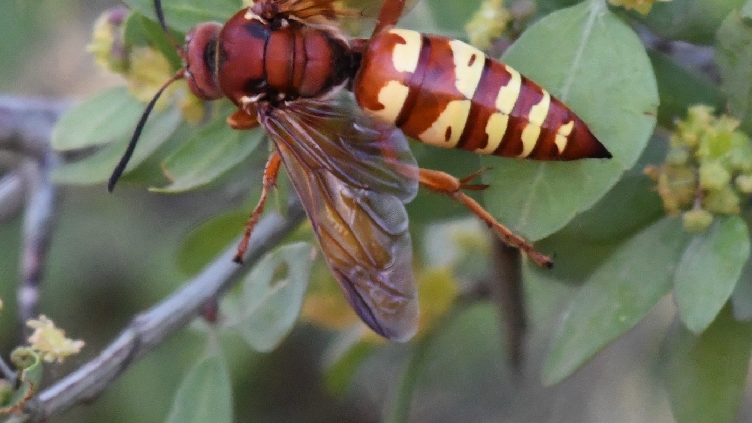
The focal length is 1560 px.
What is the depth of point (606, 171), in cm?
11.2
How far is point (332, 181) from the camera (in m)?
0.13
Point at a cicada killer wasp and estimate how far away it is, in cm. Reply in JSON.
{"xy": [374, 76], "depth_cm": 13.1}
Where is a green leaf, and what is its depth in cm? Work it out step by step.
Location: (594, 96)
Opposite edges: (533, 239), (610, 12)
Size in pixels = √((610 - 533)² + (239 - 12)²) = 240 px
Actual size ≈ 1.8 cm
Depth = focal length · actual size / size in pixels = 1560 · 1.8 / 240 = 11.7 cm
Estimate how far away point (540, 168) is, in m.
0.12
